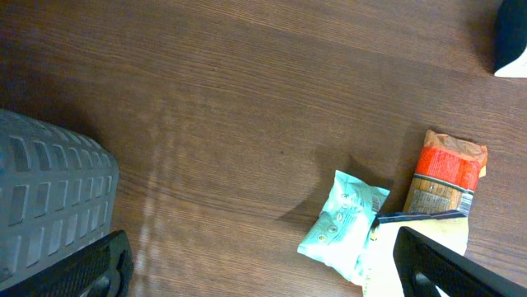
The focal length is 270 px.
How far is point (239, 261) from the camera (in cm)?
36.8
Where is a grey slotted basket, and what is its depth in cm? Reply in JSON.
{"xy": [59, 172], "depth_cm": 22.6}
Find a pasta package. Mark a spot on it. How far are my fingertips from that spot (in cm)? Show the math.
Where the fingertips would meet: pixel (261, 244), depth: about 9.5 cm
Pasta package: pixel (453, 160), depth: about 35.5 cm
Forward = object depth - fingertip depth = 35.5 - 9.5 = 26.0 cm
Right of the fingertips: about 25.4 cm
Down from the fingertips: about -1.9 cm
Straight-line distance = sqrt(forward^2 + right^2 + down^2) = sqrt(26.0^2 + 25.4^2 + (-1.9)^2) = 36.4 cm
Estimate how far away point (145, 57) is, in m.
0.377
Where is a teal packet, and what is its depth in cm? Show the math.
Location: (333, 242)
Opposite edges: (329, 266), (363, 182)
Apparent span = sqrt((363 - 329)^2 + (266 - 182)^2) = 91 px
Actual span: about 11.8 cm
Depth = focal length * actual span / apparent span = 270 * 11.8 / 91 = 35.0 cm
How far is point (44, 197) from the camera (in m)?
0.209
